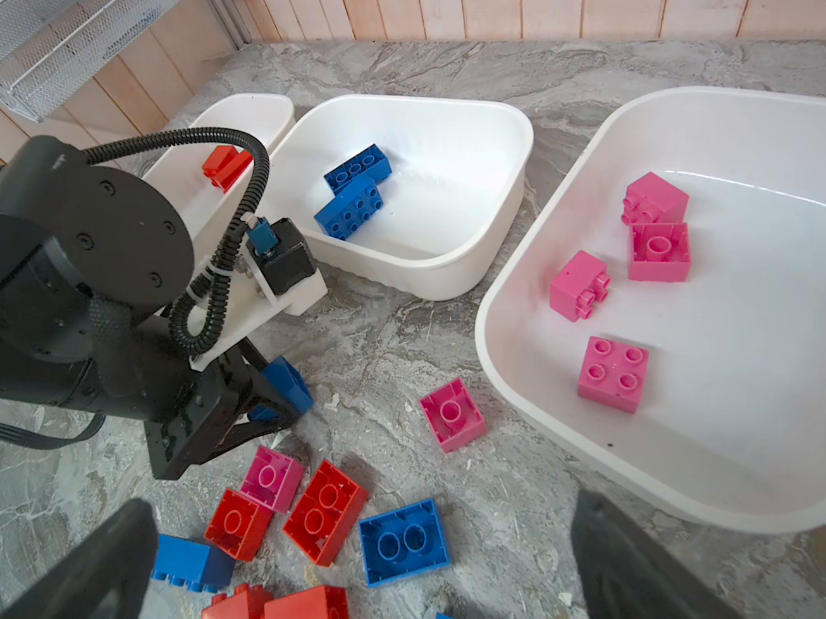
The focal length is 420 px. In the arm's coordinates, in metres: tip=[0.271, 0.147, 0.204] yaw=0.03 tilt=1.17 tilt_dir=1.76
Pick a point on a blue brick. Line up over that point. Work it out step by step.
Blue brick: pixel (405, 550)
Where the gripper would land: (475, 589)
Gap right in the image ≈ -0.035 m
Gap up in the image ≈ 0.018 m
Image right, in the arm's axes = (cos(yaw), sin(yaw)) = (cos(0.03), sin(0.03)) = (1.000, 0.030)
Image up, in the arm's axes = (-sin(yaw), cos(yaw)) = (-0.030, 1.000)
Move = gap right · image right + gap up · image up = -0.035 · (1.000, 0.030) + 0.018 · (-0.030, 1.000) = (-0.036, 0.017) m
Goal = tip + move = (0.271, 0.147) + (-0.036, 0.017) = (0.235, 0.164) m
Length of the move = √((-0.036)² + 0.017²) = 0.040 m
Already lined up (within 0.02 m)? 0.040 ≥ 0.02, so no
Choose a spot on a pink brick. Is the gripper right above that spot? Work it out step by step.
Pink brick: pixel (611, 371)
Where the gripper would land: (475, 589)
Gap right in the image ≈ 0.101 m
Gap up in the image ≈ 0.095 m
Image right, in the arm's axes = (cos(yaw), sin(yaw)) = (cos(0.03), sin(0.03)) = (1.000, 0.030)
Image up, in the arm's axes = (-sin(yaw), cos(yaw)) = (-0.030, 1.000)
Move = gap right · image right + gap up · image up = 0.101 · (1.000, 0.030) + 0.095 · (-0.030, 1.000) = (0.098, 0.098) m
Goal = tip + move = (0.271, 0.147) + (0.098, 0.098) = (0.369, 0.245) m
Length of the move = √(0.098² + 0.098²) = 0.139 m
Lined up (within 0.02 m)? 0.139 ≥ 0.02, so no
